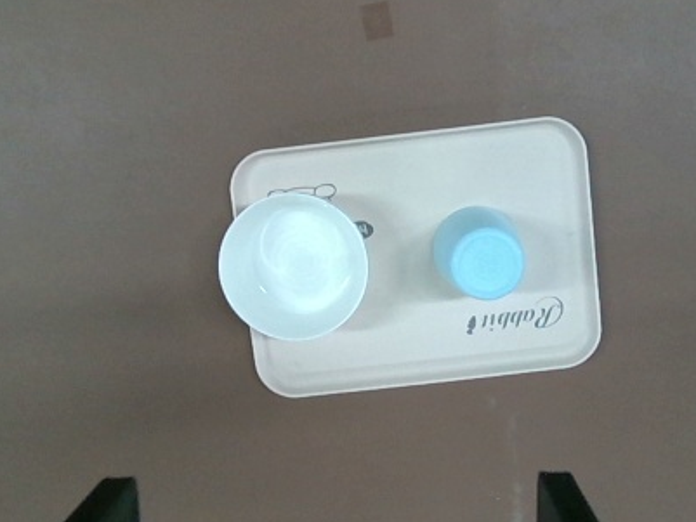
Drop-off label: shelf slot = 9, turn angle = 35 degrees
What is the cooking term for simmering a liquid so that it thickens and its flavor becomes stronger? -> Reducing
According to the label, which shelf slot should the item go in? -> The item should go in shelf slot 9.
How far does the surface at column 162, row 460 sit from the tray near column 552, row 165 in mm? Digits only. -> 439
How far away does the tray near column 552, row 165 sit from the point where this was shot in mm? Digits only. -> 565
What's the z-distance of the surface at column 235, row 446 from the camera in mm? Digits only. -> 624
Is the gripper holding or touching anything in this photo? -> No, the gripper's jaws are empty and not touching any object.
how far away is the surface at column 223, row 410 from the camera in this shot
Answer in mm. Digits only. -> 619
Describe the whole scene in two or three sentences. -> A pale rectangular tray with rounded corners lies on a plain brown surface, seen from above. A white bowl sits at one end of it and a light blue cup stands toward the other end. Two dark gripper tips show at the bottom edge of the view.
